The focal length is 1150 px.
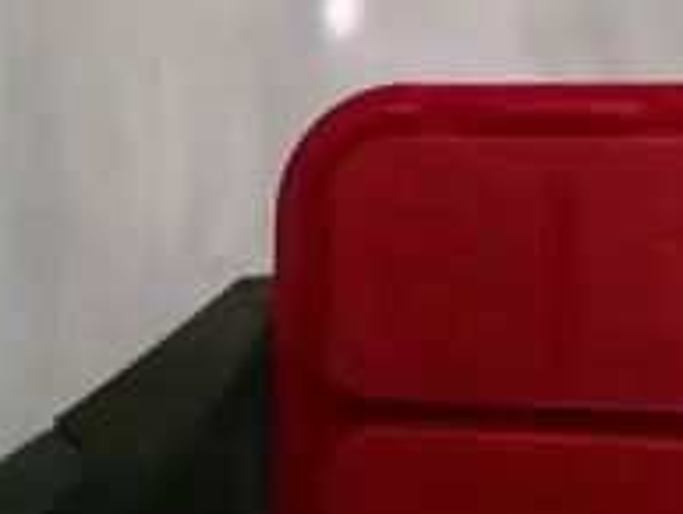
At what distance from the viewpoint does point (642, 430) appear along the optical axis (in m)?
0.09

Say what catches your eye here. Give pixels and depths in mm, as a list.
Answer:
- red square spice tin (571, 381): 90 mm

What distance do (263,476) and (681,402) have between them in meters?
0.03

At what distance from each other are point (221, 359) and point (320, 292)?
10 mm

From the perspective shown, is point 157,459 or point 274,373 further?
point 274,373

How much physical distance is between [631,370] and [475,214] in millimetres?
17

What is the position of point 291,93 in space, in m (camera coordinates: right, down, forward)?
(-0.012, -0.044, 0.306)

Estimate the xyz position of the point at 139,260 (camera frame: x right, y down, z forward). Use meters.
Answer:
(-0.051, 0.000, 0.302)

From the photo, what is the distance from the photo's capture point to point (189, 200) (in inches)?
11.97

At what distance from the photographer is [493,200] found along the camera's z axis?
0.303ft

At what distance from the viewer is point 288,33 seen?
0.31 metres

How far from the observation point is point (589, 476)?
9.0 centimetres

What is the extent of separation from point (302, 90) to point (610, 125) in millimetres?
219

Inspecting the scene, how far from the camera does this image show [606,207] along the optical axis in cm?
9.1

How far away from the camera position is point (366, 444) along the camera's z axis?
92 millimetres

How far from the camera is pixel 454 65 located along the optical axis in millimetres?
305
